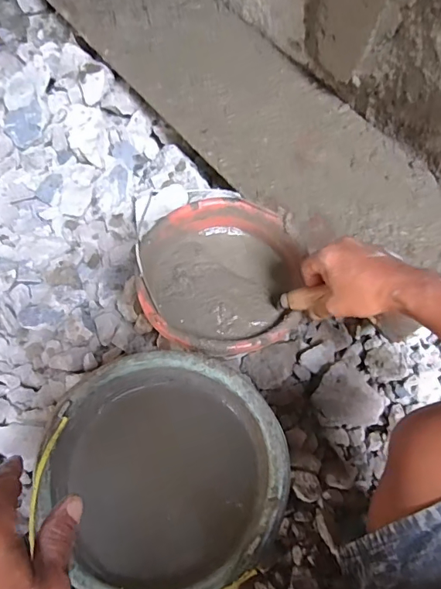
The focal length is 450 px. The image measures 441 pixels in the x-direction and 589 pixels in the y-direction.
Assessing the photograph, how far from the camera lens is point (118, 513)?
573mm

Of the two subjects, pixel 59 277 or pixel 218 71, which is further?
pixel 218 71

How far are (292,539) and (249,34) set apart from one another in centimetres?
104.7

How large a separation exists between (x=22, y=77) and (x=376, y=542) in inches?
49.02

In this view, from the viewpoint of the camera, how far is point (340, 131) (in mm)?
926

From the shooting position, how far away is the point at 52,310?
80.1cm

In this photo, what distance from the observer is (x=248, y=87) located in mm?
996

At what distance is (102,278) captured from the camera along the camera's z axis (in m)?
0.831

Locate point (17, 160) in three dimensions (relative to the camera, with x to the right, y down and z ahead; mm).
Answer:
(-470, -303, 1073)

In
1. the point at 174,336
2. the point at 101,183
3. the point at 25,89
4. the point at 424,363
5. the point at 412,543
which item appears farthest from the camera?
the point at 25,89

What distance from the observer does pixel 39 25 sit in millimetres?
1275

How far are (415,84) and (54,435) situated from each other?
2.550ft

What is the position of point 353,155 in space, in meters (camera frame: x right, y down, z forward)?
(0.247, -0.253, 0.894)

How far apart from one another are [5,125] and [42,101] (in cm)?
12.0

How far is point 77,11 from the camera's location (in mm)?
1171

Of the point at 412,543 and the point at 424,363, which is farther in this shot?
the point at 424,363

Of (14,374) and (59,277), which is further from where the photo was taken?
(59,277)

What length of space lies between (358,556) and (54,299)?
0.653m

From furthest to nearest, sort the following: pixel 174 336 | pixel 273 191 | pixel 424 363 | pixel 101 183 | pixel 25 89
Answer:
1. pixel 25 89
2. pixel 101 183
3. pixel 273 191
4. pixel 424 363
5. pixel 174 336

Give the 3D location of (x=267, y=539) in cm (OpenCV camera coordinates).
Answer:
(5.1, 26.7, 46.4)

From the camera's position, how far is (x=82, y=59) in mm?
1172

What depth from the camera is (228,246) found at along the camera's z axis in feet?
2.297

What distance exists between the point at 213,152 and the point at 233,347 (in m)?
0.476
